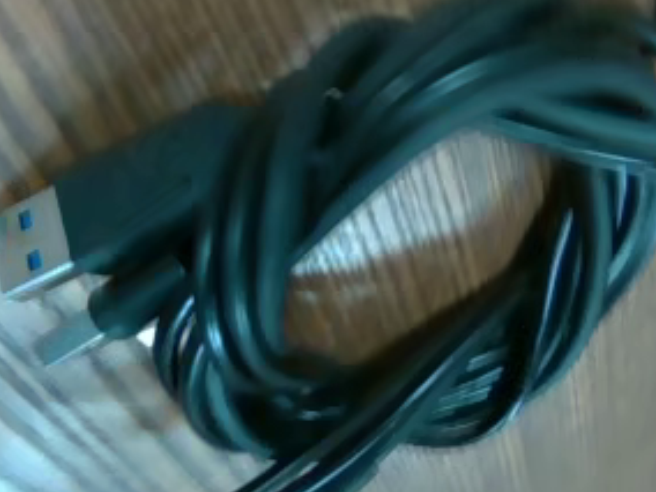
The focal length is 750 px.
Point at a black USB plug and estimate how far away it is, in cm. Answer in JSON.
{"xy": [112, 218], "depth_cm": 9.9}
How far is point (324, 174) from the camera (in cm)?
10.3
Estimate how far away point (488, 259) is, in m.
0.145
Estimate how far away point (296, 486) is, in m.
0.134
